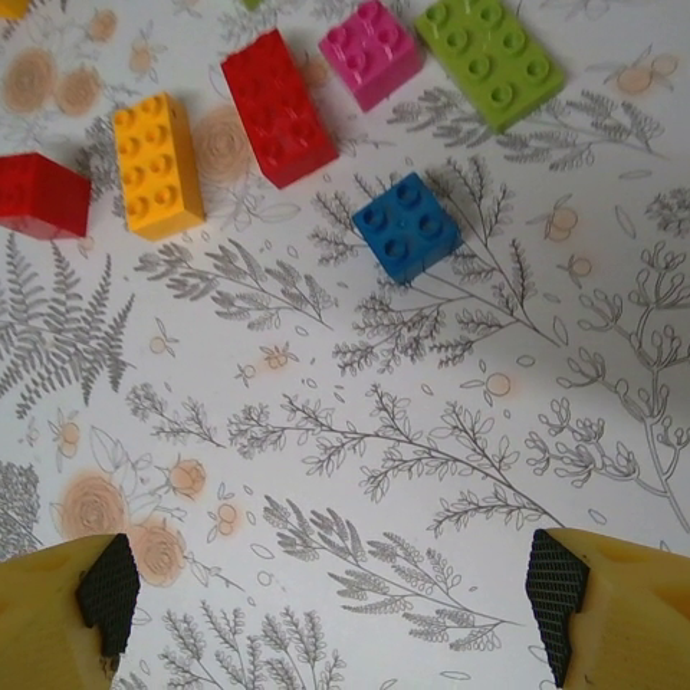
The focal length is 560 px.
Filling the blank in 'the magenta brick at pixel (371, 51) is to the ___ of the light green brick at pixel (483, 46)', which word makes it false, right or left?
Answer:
right
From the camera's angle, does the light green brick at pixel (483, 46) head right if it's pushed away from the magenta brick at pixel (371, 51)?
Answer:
yes
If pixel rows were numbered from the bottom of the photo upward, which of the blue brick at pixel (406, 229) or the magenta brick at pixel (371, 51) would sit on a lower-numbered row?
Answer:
the blue brick
